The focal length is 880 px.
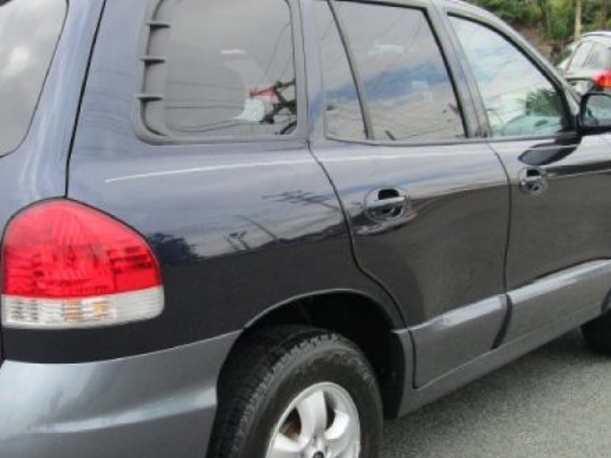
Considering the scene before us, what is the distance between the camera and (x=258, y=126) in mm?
2638

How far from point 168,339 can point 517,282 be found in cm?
188

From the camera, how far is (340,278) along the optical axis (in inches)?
106

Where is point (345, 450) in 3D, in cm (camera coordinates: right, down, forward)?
(13, 71, 278)

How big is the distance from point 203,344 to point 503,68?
2.19 m

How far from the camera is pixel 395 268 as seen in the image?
9.53 ft

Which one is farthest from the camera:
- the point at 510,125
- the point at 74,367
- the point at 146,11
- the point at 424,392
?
the point at 510,125

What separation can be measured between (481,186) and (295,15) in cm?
98

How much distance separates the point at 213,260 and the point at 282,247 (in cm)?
26

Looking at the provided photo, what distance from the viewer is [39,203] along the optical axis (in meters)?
2.08

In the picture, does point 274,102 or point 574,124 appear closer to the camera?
point 274,102

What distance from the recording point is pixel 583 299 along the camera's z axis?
4109 millimetres

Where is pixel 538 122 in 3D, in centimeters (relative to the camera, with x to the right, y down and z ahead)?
(100, -45, 397)

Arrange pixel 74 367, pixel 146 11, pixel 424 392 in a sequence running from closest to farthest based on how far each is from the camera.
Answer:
pixel 74 367 < pixel 146 11 < pixel 424 392

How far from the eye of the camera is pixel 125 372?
2099 mm

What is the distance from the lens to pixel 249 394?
2.39m

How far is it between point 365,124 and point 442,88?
58 centimetres

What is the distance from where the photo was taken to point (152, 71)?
7.83 feet

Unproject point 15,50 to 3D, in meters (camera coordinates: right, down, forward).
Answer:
(-0.78, -0.48, 2.34)

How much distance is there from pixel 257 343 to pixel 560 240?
1858 millimetres

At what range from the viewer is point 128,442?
2.11 meters

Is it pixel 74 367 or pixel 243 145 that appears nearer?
pixel 74 367

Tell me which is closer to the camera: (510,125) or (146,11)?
(146,11)
